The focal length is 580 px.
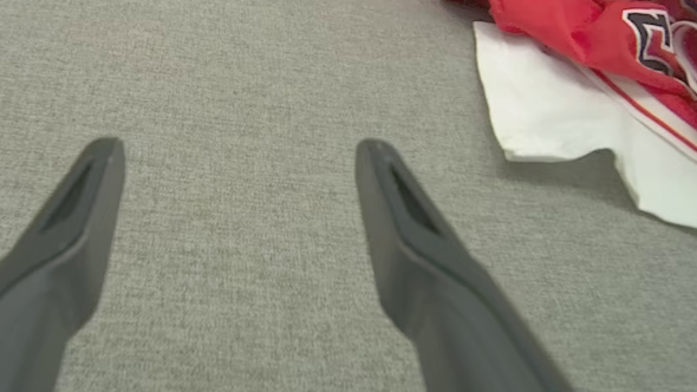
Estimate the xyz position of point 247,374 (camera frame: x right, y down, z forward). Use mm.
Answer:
(-29, 51, 168)

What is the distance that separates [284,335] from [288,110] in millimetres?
104

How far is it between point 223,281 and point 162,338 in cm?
2.7

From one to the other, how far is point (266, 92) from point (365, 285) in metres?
0.098

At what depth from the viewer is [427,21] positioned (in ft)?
1.116

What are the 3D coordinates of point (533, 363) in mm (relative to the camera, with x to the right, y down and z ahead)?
(20, 18, 73)

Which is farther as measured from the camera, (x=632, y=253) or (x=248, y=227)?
(x=632, y=253)

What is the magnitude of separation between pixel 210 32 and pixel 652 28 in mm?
219

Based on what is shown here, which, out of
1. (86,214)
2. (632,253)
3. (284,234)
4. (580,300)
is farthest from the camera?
(632,253)

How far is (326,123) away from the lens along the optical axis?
248 mm

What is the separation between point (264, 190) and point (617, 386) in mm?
129

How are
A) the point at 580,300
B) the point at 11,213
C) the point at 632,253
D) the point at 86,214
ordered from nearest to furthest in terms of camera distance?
1. the point at 86,214
2. the point at 11,213
3. the point at 580,300
4. the point at 632,253

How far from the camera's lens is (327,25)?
0.305 meters

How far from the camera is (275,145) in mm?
229

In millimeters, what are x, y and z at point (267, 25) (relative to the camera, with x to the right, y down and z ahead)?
(-40, -89, 289)

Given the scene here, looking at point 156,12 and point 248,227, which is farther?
point 156,12

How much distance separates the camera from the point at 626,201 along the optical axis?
0.272 meters

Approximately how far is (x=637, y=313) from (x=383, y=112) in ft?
0.391

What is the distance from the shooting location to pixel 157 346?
16.3cm

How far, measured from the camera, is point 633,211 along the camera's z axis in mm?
268

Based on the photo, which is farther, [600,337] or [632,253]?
[632,253]

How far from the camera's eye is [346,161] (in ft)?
0.773

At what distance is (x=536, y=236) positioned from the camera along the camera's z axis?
24.1 cm
